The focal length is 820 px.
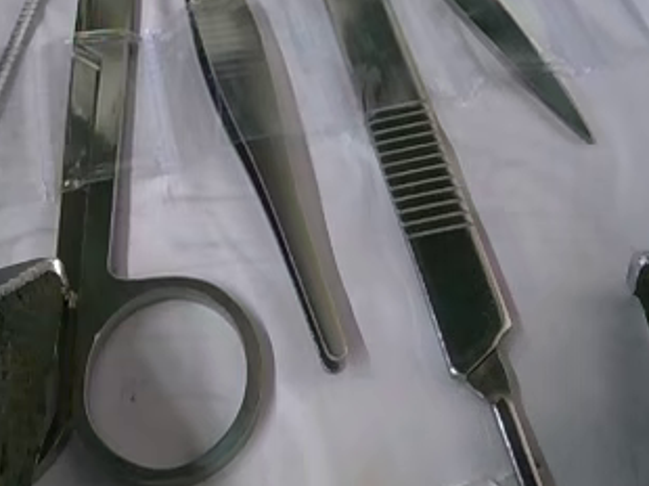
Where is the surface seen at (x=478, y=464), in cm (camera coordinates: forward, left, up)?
(9.4, -1.7, -2.5)

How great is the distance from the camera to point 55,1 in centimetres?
13.6

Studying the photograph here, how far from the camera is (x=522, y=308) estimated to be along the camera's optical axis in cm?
10.4

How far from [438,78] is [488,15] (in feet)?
0.05

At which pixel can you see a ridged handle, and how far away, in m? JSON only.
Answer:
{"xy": [428, 202], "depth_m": 0.111}

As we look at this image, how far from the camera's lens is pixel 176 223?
11.1 cm

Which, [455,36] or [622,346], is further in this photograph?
[455,36]

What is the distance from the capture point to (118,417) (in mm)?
95

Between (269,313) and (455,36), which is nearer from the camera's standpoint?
(269,313)

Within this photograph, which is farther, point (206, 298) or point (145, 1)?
point (145, 1)

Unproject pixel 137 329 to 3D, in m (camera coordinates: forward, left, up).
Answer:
(0.102, 0.024, -0.011)

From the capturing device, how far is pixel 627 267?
107 mm

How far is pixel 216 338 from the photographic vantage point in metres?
0.10

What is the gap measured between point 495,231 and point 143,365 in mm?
48

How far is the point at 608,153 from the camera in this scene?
0.12m

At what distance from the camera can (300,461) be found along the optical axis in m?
0.09

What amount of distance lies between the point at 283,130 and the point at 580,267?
4.4cm

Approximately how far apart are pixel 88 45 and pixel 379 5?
0.05 m
